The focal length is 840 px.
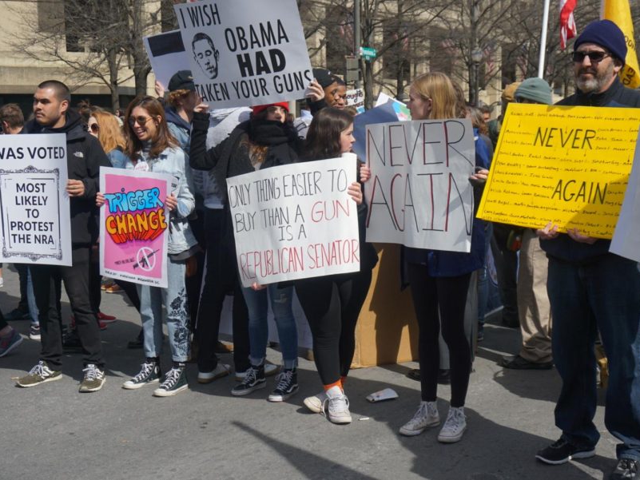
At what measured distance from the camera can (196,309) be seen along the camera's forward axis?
654cm

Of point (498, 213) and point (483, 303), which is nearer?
point (498, 213)

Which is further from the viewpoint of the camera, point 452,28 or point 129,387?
point 452,28

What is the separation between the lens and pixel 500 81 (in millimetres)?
37381

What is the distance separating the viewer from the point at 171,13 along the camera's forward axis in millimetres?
21256

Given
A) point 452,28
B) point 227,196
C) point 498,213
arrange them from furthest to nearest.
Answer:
point 452,28, point 227,196, point 498,213

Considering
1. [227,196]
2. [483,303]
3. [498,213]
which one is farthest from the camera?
[483,303]

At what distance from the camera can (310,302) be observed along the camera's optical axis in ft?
16.3

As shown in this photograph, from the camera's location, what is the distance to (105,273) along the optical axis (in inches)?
225

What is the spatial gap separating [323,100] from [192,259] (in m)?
1.45

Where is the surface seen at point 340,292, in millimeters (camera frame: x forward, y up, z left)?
(5069, -319, -125)

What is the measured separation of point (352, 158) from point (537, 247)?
1.79m

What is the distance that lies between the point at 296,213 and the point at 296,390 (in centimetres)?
129

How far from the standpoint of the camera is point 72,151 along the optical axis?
572cm

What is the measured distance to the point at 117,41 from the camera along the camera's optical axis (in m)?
20.8

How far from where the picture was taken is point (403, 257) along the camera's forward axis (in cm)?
507

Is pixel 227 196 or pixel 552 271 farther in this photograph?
pixel 227 196

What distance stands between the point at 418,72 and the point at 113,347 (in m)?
27.2

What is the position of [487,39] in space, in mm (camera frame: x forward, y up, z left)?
(28013, 6682, -5589)

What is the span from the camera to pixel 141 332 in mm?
7125

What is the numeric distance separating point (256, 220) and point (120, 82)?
20.3 meters

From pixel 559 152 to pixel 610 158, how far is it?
0.78 feet

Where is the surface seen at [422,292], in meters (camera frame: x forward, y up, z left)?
(4.63, -0.29, -0.56)
